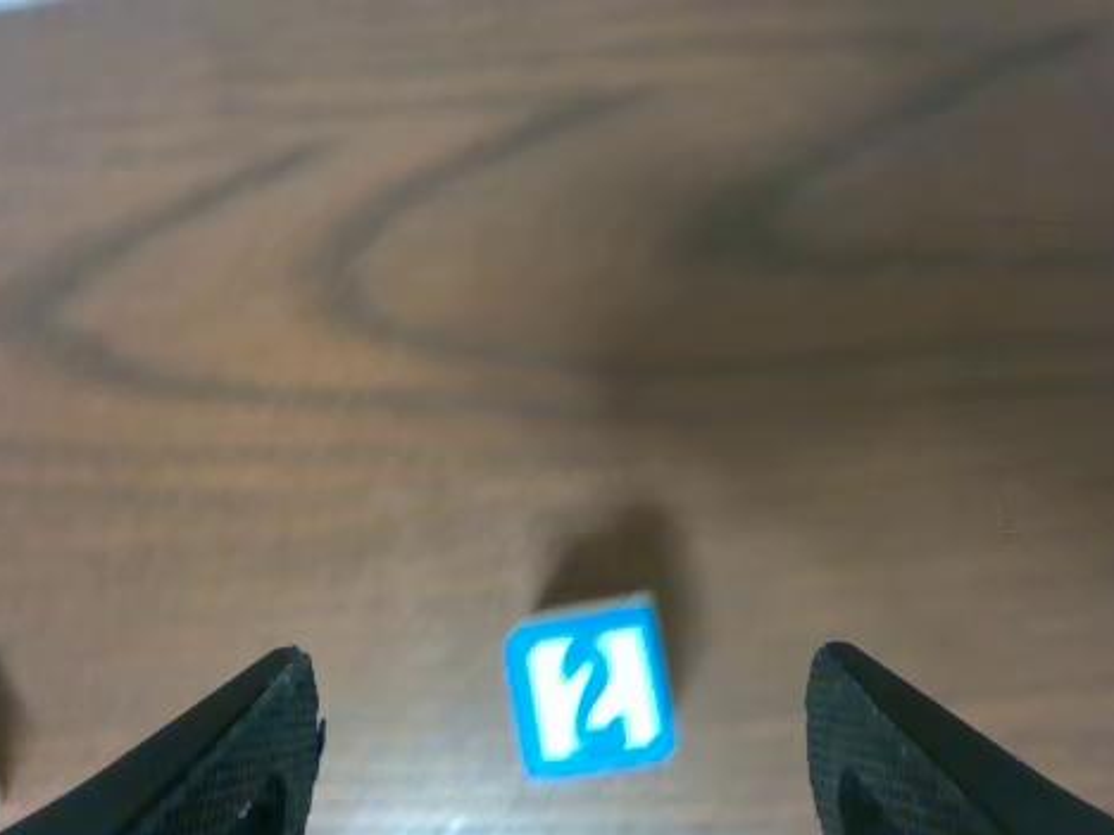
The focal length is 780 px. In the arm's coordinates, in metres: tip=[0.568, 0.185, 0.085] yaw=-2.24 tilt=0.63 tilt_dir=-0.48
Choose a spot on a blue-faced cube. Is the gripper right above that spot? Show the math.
Blue-faced cube: at (589, 679)
Going straight down, the gripper lands at: (593, 659)
Gap right in the picture ≈ -0.001 m
Gap up in the picture ≈ -0.003 m
Picture right, in the arm's axes = (cos(yaw), sin(yaw)) = (cos(-2.24), sin(-2.24)) = (-0.620, -0.784)
Picture up, in the arm's axes = (-sin(yaw), cos(yaw)) = (0.784, -0.620)
Move = gap right × picture right + gap up × picture up = -0.001 × (-0.620, -0.784) + (-0.003) × (0.784, -0.620) = (-0.002, 0.003) m
Target = tip + move = (0.568, 0.185) + (-0.002, 0.003) = (0.566, 0.188) m
Distance to move = √((-0.002)² + 0.003²) = 0.004 m
Lined up (within 0.02 m)? 0.004 < 0.02, so yes
